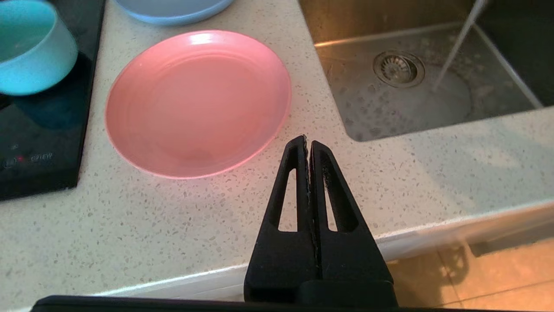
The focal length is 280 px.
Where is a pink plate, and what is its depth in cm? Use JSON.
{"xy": [197, 102], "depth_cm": 34.7}
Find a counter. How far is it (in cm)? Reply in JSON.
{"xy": [173, 225], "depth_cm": 27.4}
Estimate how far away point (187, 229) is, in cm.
27.2
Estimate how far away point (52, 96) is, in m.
0.352
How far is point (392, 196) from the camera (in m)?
0.282
